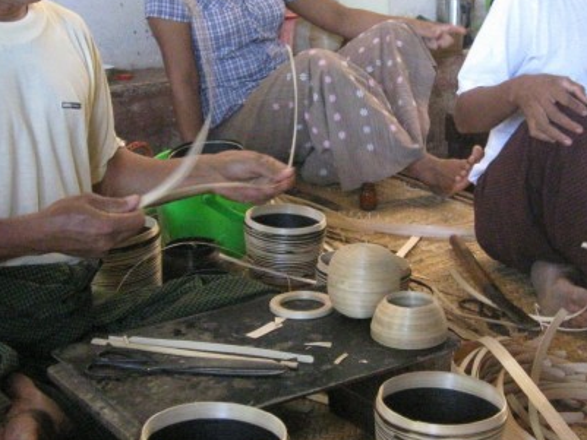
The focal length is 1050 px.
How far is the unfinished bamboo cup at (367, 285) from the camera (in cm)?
236.9
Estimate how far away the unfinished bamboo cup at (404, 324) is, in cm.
221.7
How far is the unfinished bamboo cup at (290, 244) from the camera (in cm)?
312.1
